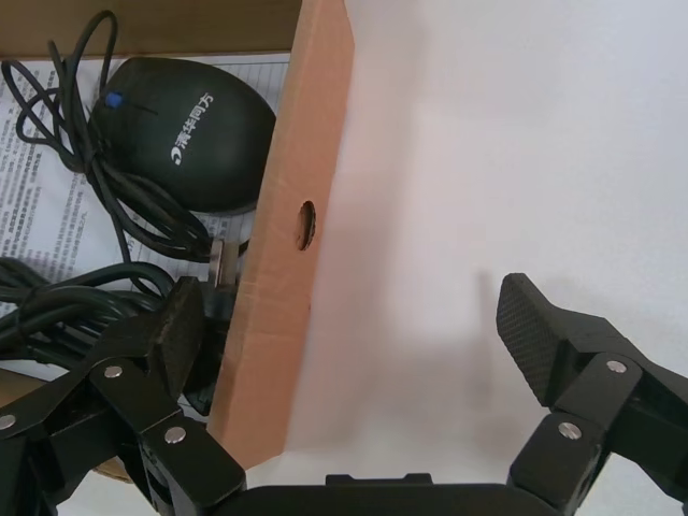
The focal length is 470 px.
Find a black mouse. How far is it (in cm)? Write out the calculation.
Position in the image: (181, 118)
Edge pixels: (157, 182), (223, 70)
Size in the image = √((223 - 157)² + (182 - 70)²) = 130 px
Actual size ≈ 5.4 cm
Depth = focal length · actual size / size in the image = 470 · 5.4 / 130 = 19.5 cm
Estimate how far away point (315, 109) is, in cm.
16.9
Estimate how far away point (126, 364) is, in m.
0.101
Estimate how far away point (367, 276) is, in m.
0.189
